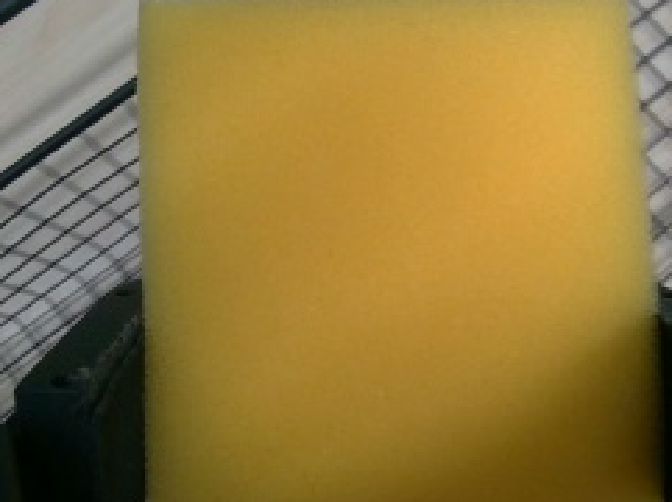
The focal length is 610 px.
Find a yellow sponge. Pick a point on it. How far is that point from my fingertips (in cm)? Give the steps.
Where the fingertips would meet: pixel (386, 311), depth ≈ 11.4 cm
Yellow sponge: pixel (402, 402), depth ≈ 7.6 cm
Forward = object depth − fingertip depth = 7.6 − 11.4 = -3.8 cm
Right of the fingertips ≈ -0.1 cm
Down from the fingertips ≈ 0.9 cm
Straight-line distance = √(forward² + right² + down²) = √((-3.8)² + (-0.1)² + 0.9²) = 3.9 cm
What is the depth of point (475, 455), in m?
0.08
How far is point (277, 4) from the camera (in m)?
0.08
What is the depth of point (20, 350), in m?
0.21
